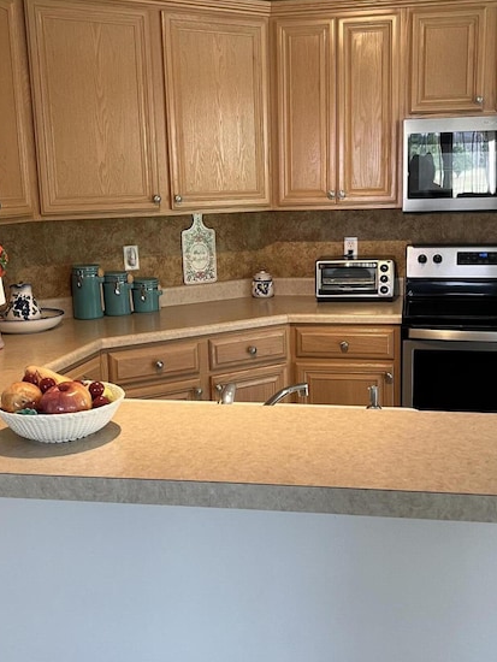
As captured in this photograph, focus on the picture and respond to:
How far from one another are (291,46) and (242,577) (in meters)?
2.80

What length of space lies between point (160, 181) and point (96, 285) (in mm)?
544

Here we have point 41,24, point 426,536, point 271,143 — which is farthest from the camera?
point 271,143

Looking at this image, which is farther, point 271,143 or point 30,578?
point 271,143

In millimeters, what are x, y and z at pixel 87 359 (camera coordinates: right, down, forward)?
(-605, 106, 2937)

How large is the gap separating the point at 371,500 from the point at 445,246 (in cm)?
266

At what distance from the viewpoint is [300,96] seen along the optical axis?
3634 mm

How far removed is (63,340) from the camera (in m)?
3.03

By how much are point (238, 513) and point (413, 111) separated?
103 inches

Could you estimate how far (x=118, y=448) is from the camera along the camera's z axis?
1441mm

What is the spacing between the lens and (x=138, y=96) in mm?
3328

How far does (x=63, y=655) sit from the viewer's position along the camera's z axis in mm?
1529

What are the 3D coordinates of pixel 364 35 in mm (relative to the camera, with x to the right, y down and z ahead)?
(522, -1336, 3518)

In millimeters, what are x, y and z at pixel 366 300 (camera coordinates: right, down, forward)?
(565, -147, 3733)

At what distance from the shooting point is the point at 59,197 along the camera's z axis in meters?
3.21

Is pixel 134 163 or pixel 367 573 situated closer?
pixel 367 573

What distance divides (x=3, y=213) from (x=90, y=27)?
2.94 ft

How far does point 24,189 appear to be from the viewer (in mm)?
3077

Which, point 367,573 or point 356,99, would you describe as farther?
point 356,99

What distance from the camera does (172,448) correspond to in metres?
1.43

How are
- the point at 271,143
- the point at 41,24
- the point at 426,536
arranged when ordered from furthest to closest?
the point at 271,143 > the point at 41,24 > the point at 426,536

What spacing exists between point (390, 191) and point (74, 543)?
2.59 m

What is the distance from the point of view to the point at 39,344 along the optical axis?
116 inches
